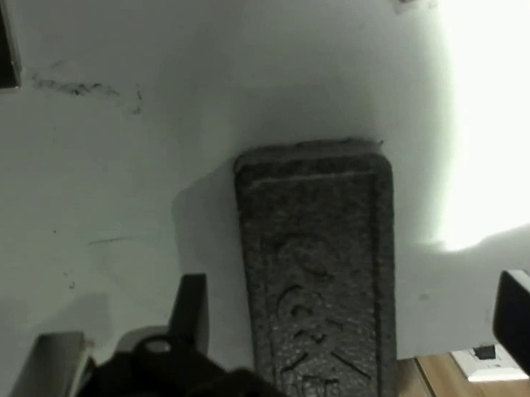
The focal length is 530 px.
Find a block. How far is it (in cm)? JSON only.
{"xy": [318, 265], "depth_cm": 16.8}
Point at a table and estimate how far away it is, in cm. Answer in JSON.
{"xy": [121, 164], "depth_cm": 20.0}
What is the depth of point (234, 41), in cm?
18.5
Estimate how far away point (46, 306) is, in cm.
21.9
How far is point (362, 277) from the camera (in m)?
0.167
